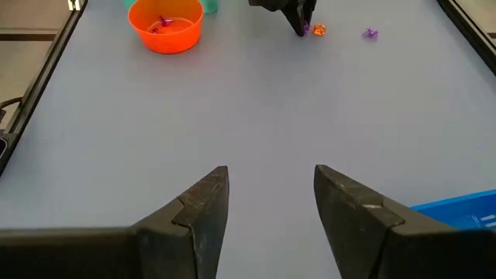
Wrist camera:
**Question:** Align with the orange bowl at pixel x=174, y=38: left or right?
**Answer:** Hmm, left.

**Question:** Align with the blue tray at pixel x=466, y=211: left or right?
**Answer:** Hmm, right.

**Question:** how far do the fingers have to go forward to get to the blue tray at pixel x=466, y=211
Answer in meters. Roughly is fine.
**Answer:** I'd say 0.13 m.

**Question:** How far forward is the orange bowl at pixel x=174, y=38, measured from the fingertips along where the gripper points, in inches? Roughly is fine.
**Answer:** Roughly 12 in ahead of the tips.

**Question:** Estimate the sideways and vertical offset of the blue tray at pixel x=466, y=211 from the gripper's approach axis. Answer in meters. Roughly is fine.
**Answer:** Move the gripper 0.23 m to the right and 0.11 m down.

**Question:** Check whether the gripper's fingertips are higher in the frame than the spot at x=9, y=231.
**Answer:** Yes.

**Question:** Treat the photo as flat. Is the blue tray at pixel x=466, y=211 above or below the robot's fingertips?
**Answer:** The blue tray at pixel x=466, y=211 appears below the robot's fingertips in the photo.

